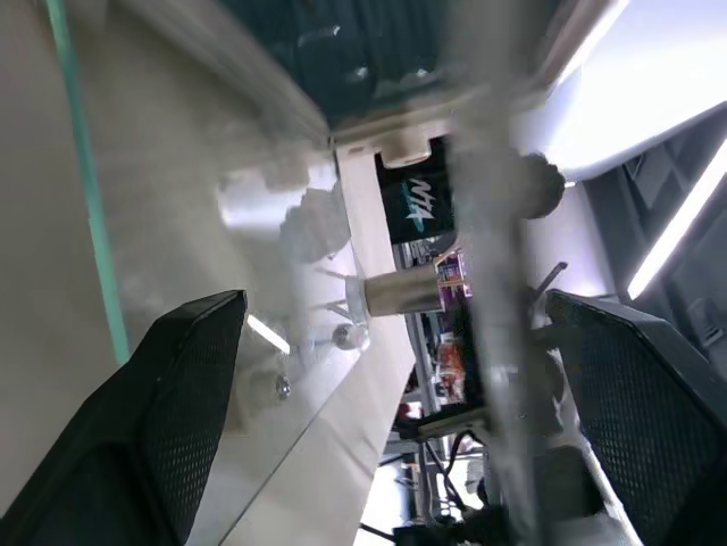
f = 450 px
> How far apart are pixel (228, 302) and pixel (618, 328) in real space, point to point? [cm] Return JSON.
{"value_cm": 7.2}
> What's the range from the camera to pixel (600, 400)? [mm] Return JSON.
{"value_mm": 78}
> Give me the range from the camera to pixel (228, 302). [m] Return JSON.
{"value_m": 0.091}
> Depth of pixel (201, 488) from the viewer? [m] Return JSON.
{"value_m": 0.075}
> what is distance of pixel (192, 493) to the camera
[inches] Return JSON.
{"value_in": 2.8}
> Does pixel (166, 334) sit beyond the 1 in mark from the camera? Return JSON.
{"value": true}
